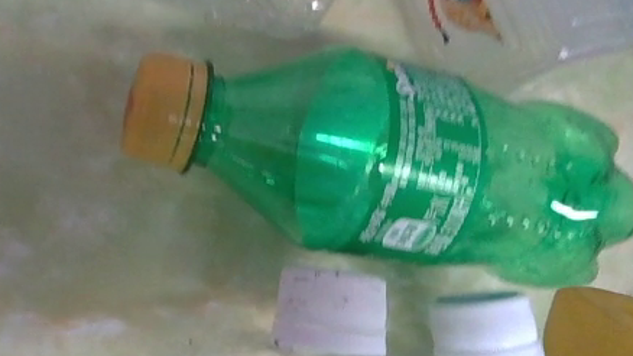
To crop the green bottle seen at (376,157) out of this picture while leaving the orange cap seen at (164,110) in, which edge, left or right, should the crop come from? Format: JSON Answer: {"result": "right"}
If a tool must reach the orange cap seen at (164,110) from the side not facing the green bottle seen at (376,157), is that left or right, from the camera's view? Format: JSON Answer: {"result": "left"}
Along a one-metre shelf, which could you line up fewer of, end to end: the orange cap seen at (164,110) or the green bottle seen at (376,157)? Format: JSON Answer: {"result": "the green bottle"}
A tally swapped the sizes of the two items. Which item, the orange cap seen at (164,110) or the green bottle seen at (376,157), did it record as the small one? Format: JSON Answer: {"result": "the green bottle"}
